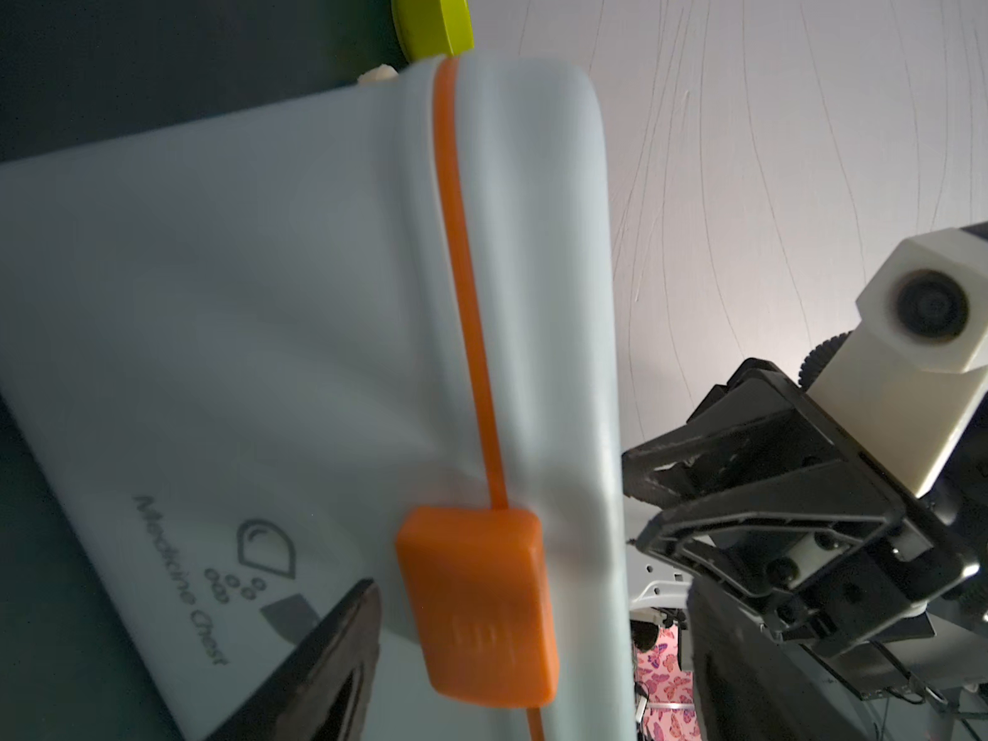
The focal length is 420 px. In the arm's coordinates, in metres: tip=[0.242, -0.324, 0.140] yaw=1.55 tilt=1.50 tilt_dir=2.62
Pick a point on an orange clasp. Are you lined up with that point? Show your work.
Orange clasp: pixel (477, 580)
Going straight down, the gripper lands at: (46, 614)
Error right in the picture ≈ -0.007 m, after correcting for the viewing angle (in raw pixels, the point is right of the landing spot)
Error up in the picture ≈ 0.004 m
Picture right, in the arm's axes = (cos(yaw), sin(yaw)) = (cos(1.55), sin(1.55)) = (0.021, 1.000)
Picture up, in the arm's axes = (-sin(yaw), cos(yaw)) = (-1.000, 0.021)
Move = error right × picture right + error up × picture up = -0.007 × (0.021, 1.000) + 0.004 × (-1.000, 0.021) = (-0.004, -0.007) m
Target = tip + move = (0.242, -0.324) + (-0.004, -0.007) = (0.238, -0.331) m
Distance to move = √((-0.004)² + (-0.007)²) = 0.008 m
Lined up (within 0.02 m)? 0.008 < 0.02, so yes
